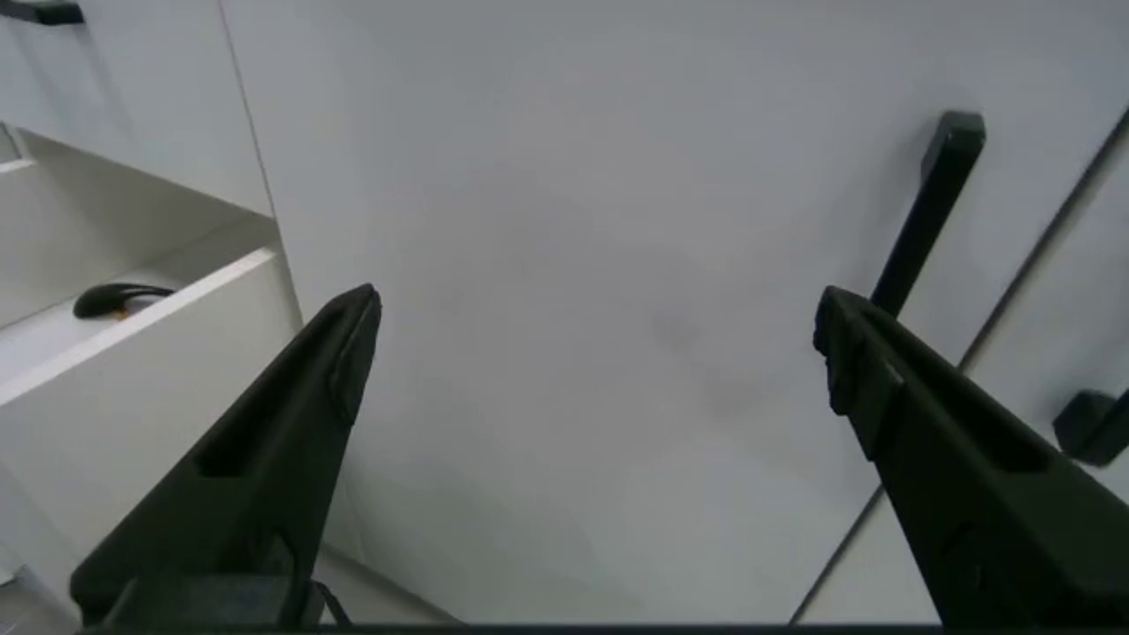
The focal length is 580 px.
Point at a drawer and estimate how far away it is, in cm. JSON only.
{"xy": [119, 82], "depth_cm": 38.0}
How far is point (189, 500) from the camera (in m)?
0.069
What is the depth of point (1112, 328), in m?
0.204
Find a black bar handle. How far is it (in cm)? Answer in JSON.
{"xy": [958, 138], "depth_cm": 18.2}
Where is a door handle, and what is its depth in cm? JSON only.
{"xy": [1091, 422], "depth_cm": 20.5}
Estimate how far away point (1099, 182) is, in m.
0.186
